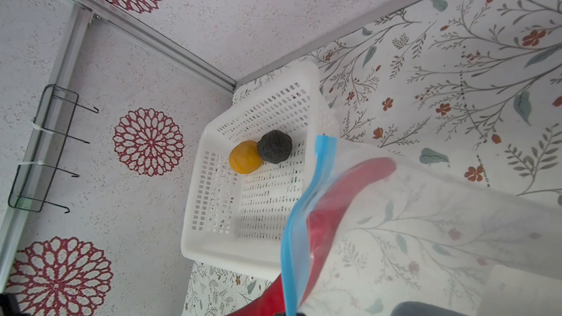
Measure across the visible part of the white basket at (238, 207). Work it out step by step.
True size ≈ 30.4 cm
Edge pixels: (214, 265), (300, 64)
Size in the image = √((300 − 214)² + (265 − 64)²) = 219 px
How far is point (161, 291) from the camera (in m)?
0.695
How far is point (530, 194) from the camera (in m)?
0.215
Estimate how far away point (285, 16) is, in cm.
49.1
